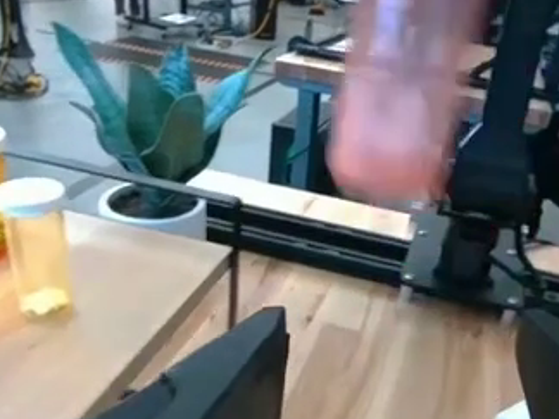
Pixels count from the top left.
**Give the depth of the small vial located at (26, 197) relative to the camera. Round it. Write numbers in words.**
Twenty-four centimetres.

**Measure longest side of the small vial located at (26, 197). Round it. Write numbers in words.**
Seven centimetres.

